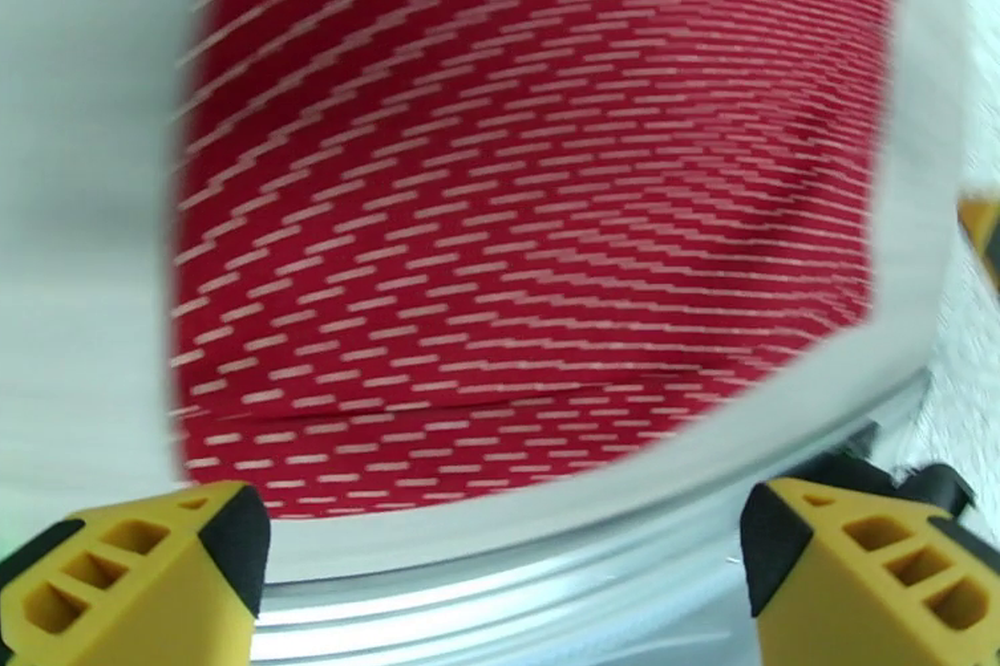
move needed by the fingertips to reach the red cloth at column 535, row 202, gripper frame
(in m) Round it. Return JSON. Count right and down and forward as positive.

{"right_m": 0.02, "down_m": -0.01, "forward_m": 0.13}

